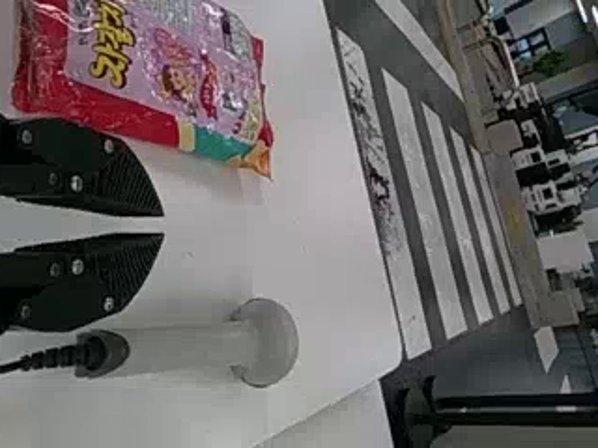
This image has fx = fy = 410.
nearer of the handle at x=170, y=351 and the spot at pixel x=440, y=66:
The handle at x=170, y=351.
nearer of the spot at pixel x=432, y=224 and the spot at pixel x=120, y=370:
The spot at pixel x=120, y=370.
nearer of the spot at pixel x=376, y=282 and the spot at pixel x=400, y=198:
The spot at pixel x=376, y=282.
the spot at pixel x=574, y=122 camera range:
11.3 m.
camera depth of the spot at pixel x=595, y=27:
11.3 m.
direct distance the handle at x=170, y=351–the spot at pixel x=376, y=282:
0.4 m.
